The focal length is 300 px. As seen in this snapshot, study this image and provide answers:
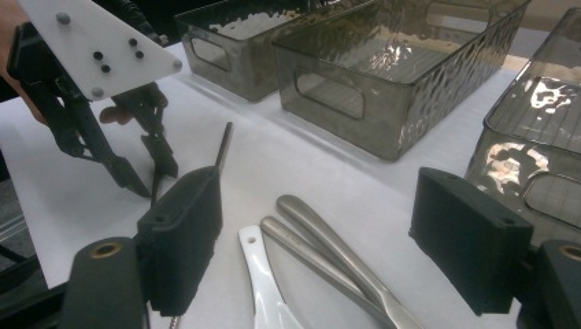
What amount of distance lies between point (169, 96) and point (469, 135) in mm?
352

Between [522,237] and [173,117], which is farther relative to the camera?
[173,117]

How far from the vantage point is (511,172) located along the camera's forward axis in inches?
6.81

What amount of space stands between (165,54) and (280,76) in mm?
149

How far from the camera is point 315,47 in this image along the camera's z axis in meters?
0.34

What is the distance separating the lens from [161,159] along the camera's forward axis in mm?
260

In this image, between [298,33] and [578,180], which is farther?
[298,33]

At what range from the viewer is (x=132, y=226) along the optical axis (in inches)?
9.42

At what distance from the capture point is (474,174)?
193mm

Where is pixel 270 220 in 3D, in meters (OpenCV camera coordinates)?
(-0.014, 0.042, 0.229)

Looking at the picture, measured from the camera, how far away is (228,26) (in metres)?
0.45

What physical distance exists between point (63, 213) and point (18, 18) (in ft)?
0.50

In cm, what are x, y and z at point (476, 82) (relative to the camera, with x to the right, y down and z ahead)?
(20.7, -9.2, 32.7)

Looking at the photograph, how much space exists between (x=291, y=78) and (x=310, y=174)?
10.5 centimetres

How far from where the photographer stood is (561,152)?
151 mm

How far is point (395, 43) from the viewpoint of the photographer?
448 millimetres

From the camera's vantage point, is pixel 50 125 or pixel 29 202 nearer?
pixel 50 125

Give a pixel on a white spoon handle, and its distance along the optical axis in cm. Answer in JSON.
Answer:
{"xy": [261, 281], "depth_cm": 19.5}
